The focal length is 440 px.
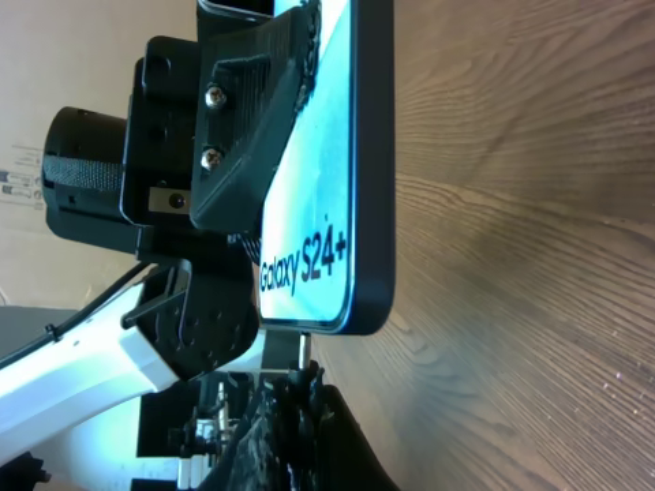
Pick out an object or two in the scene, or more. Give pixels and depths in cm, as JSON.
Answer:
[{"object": "phone", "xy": [324, 164], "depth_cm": 8.3}]

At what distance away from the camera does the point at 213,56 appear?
14.6cm

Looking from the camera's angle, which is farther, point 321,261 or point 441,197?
point 441,197

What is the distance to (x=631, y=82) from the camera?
0.869ft

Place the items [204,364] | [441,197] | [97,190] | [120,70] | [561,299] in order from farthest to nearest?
[120,70] → [441,197] → [561,299] → [204,364] → [97,190]

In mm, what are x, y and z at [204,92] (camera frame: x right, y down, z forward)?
(-42, -52, 148)

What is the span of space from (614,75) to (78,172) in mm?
312

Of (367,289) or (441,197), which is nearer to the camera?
(367,289)

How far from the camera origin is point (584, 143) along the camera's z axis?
0.959 feet

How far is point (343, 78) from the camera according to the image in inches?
3.03

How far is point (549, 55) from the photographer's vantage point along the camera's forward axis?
33.1 cm

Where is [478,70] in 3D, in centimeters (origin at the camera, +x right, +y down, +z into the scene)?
(14.2, -16.5, 42.0)

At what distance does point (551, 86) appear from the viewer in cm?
32.6

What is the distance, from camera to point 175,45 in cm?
15.3

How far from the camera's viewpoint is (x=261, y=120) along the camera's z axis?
4.36 inches

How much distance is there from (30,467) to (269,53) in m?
0.377

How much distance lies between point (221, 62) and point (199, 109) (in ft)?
0.059

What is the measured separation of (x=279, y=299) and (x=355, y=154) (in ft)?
0.169
